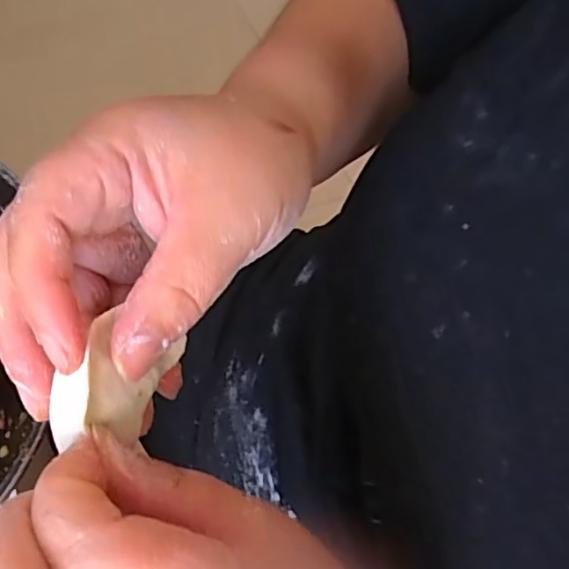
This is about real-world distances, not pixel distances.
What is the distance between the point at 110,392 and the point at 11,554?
0.048m

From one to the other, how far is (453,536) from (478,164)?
0.376ft

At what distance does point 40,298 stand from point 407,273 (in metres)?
0.125

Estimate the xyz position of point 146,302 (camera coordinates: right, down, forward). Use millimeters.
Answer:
(-38, 5, 153)

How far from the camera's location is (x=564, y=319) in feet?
0.616

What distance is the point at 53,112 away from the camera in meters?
2.103

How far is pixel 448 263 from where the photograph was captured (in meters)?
0.206

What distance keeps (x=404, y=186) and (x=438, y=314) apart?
52 millimetres

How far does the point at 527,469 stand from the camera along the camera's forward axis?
7.21 inches

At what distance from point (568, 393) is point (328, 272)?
9.5cm

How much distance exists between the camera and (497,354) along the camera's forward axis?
0.193 meters

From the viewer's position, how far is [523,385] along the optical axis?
0.189m

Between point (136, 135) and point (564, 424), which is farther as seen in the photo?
point (564, 424)

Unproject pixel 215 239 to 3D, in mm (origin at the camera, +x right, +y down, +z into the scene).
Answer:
(-20, -12, 161)

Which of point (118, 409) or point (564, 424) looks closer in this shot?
point (118, 409)

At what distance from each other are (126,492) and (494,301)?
0.397 ft

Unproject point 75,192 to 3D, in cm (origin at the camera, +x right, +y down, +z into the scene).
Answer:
(-5.5, -2.4, 14.5)

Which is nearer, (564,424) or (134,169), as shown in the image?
(134,169)

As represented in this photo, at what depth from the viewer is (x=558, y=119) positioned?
0.197m

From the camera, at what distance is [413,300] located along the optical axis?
0.213 m

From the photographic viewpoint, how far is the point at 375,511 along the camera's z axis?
238 millimetres
